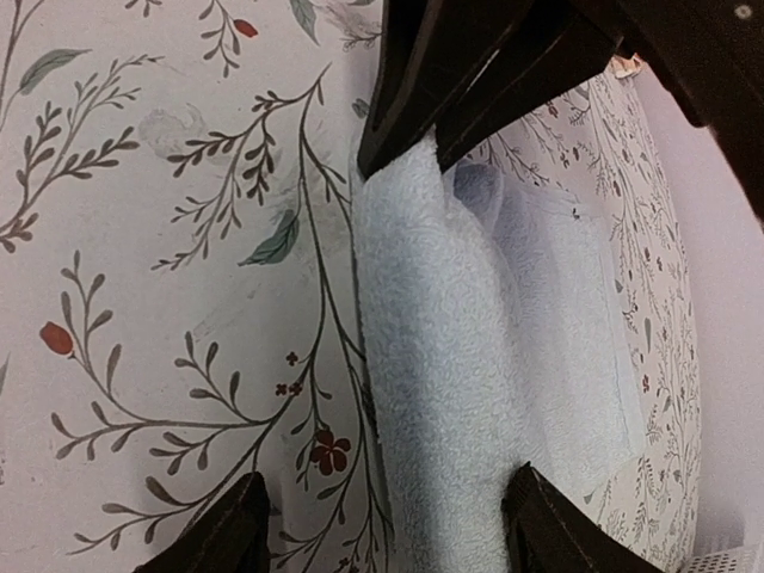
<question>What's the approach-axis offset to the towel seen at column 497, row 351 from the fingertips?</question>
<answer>0.022 m</answer>
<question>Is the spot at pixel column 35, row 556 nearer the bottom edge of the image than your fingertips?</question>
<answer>yes</answer>
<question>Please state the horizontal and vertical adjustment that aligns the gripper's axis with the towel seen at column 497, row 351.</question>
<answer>right: 0.028 m, up: 0.028 m</answer>
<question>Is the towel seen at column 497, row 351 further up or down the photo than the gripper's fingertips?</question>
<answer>up</answer>
